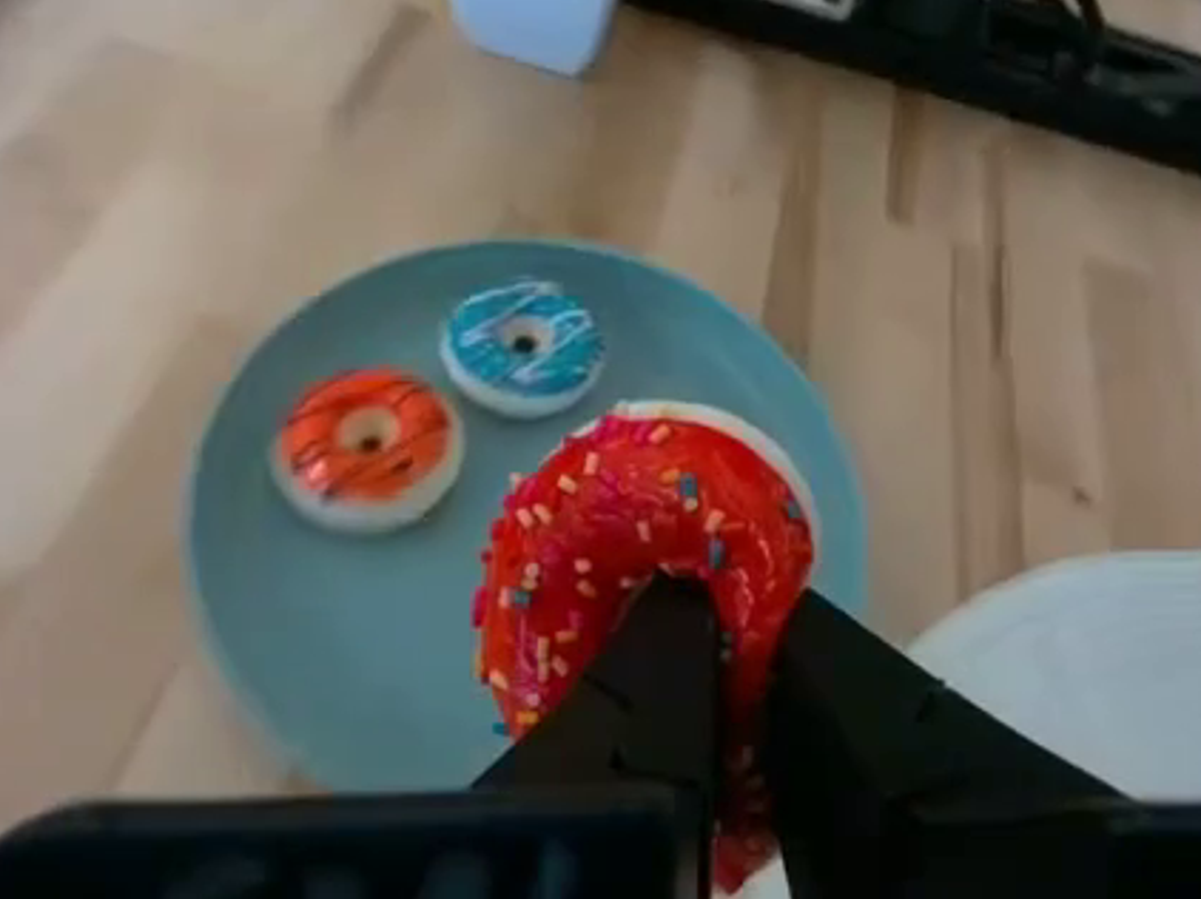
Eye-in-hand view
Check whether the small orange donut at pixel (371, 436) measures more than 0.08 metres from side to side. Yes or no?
no

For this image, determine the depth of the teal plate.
0.248 metres

